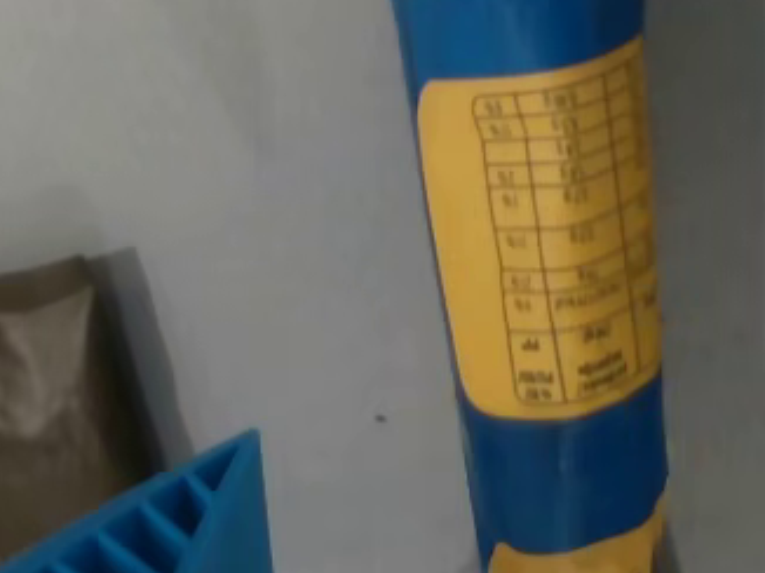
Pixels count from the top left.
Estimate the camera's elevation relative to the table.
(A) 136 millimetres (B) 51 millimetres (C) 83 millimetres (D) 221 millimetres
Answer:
(D)
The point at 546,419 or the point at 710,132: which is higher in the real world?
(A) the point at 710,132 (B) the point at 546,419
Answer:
(B)
